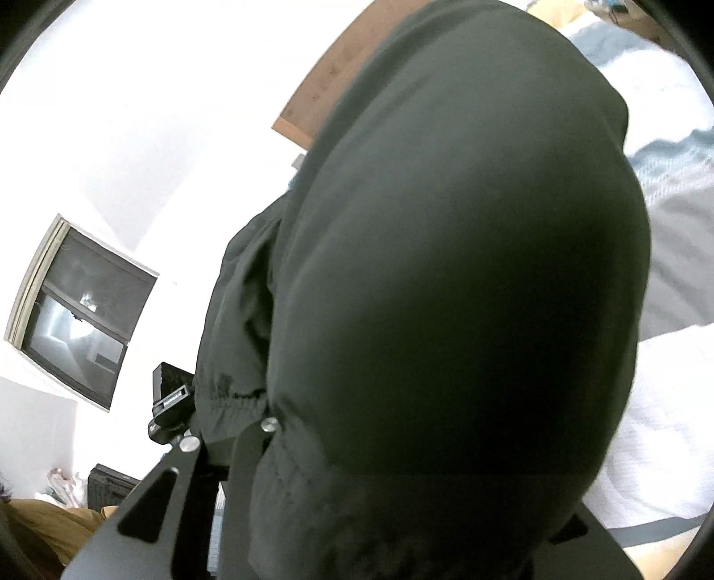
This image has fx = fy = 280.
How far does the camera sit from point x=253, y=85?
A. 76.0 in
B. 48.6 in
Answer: B
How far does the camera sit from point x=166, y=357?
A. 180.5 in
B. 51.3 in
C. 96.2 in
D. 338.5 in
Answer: B
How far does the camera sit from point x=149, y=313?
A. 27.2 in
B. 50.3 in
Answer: B
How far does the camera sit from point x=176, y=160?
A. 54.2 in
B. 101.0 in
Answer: A
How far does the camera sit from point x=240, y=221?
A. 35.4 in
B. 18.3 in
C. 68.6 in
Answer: C
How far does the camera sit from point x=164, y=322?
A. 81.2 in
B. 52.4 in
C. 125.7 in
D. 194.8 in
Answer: B
